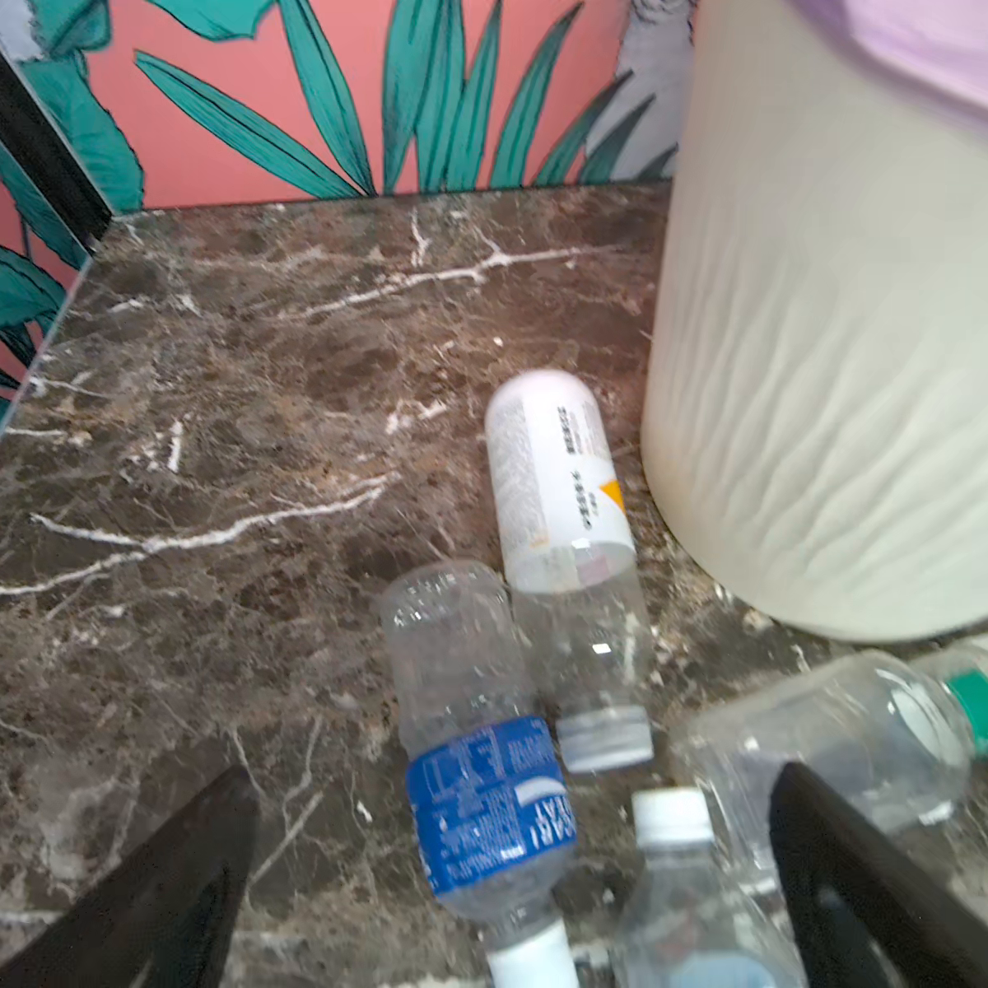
Suppose the green-capped bottle located at 871,734 is rotated so it points at the blue-labelled bottle located at 492,804. Does it then point right or left in the camera's view? Return JSON.
=> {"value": "left"}
If I tell someone standing where the camera is to look right of the white-and-yellow bottle located at 554,479 to find the green-capped bottle located at 871,734, is that correct advice? Return JSON.
=> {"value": "yes"}
